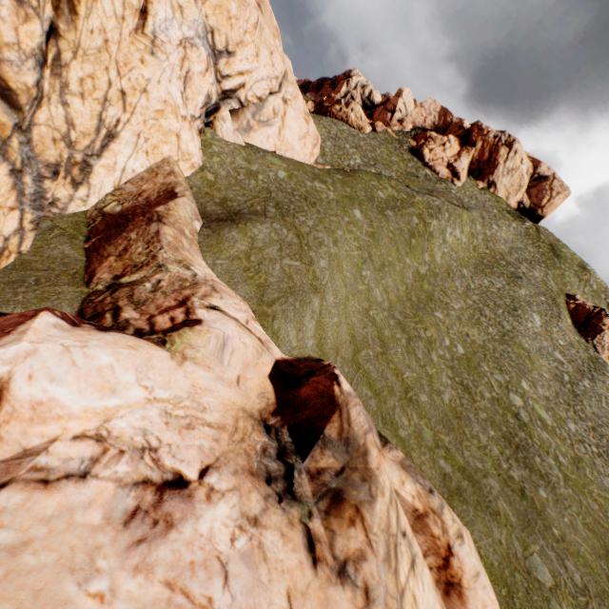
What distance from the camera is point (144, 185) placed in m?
15.9

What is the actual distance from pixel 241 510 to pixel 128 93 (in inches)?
672

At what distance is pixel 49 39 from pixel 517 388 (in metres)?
34.6

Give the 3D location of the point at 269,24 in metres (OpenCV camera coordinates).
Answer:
(-2.76, -22.23, 24.16)

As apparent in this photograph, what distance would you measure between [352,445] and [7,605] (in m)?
8.88

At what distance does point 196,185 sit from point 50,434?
1641 centimetres

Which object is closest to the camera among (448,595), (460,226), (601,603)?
(448,595)

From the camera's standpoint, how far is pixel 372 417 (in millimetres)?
15977

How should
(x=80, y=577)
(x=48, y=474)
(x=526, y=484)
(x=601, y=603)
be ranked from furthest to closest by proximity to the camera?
1. (x=526, y=484)
2. (x=601, y=603)
3. (x=48, y=474)
4. (x=80, y=577)

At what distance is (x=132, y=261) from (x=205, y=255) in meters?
3.37

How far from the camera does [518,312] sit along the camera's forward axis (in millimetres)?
35875

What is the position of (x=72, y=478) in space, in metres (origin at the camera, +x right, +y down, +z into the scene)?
(-4.52, 3.38, 5.93)

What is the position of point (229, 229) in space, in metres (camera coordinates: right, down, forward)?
(-4.00, -4.00, 16.31)

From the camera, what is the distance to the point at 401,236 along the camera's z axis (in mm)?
29516

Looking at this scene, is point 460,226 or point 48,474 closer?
point 48,474

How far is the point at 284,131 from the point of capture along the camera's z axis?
27.8 metres

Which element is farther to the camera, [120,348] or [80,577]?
[120,348]

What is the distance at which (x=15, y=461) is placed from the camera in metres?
5.61

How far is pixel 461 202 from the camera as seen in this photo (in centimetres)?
5428

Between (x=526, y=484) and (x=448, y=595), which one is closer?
(x=448, y=595)

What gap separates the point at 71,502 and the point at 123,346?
3.69 m

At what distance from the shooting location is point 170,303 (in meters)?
11.3

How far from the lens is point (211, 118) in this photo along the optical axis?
72.5 ft
